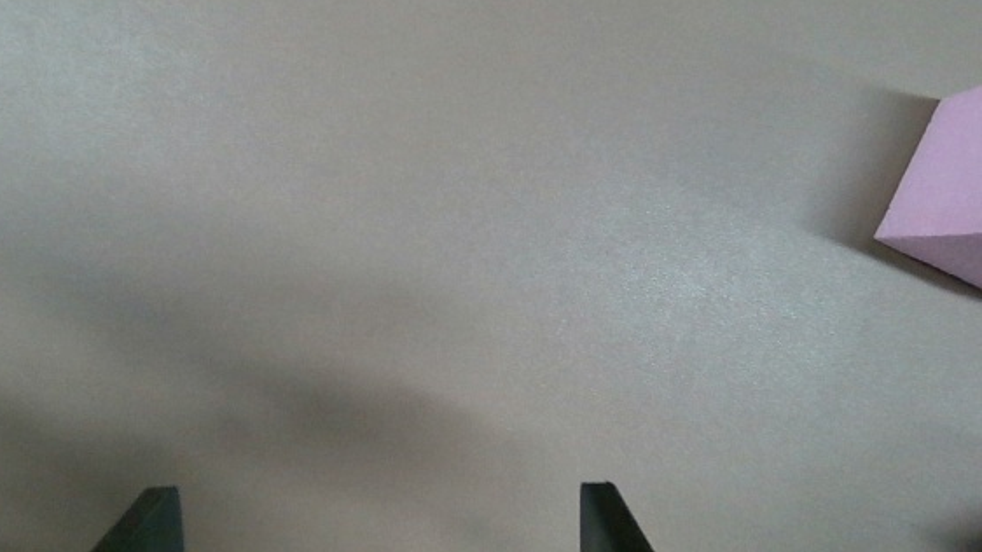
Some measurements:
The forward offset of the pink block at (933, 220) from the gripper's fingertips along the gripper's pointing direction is 78 millimetres.
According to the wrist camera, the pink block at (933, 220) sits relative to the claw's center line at 61 millimetres up.
